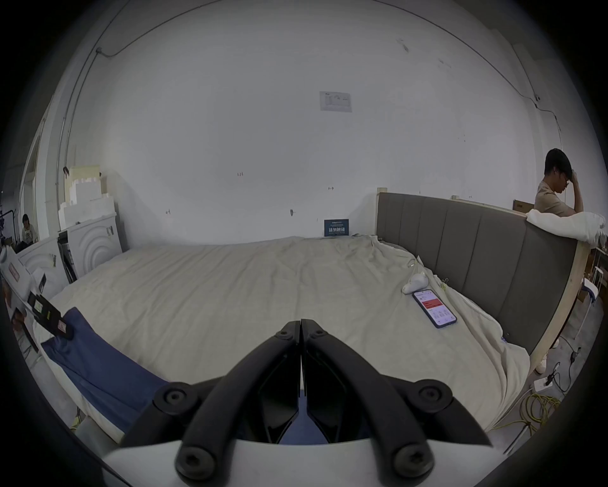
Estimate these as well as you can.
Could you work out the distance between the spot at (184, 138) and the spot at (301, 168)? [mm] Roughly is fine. Looks like 918 millimeters.
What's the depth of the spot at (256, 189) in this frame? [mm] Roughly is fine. Roughly 1145 millimeters.
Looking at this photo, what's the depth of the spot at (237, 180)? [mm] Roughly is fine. Its depth is about 1117 millimeters.
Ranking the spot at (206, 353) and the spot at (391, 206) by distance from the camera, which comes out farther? The spot at (391, 206), I'd say.
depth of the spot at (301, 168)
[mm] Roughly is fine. The camera is 1123 millimeters from the spot at (301, 168).
